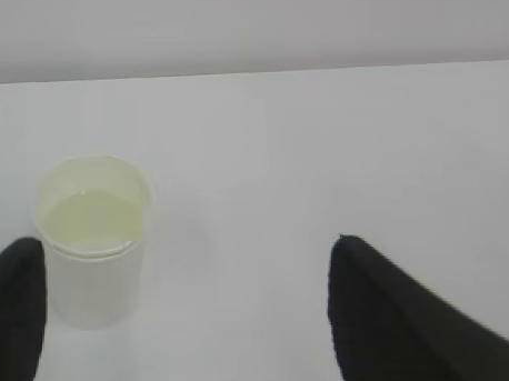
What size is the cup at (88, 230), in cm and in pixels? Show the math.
Actual span ≈ 10.4 cm
Endpoints: (74, 325), (101, 155)
Span in the image = √((101 - 74)² + (325 - 155)²) = 172 px
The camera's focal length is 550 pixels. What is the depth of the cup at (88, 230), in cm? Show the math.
Distance from the camera = focal length × actual span / span in the image = 550 × 10.4 / 172 = 33.3 cm
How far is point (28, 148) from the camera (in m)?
0.453
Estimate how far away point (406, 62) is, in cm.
63.3
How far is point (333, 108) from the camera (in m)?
0.532
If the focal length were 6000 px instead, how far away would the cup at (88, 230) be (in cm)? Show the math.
Distance from the camera = focal length × actual span / span in the image = 6000 × 10.4 / 172 = 362.8 cm
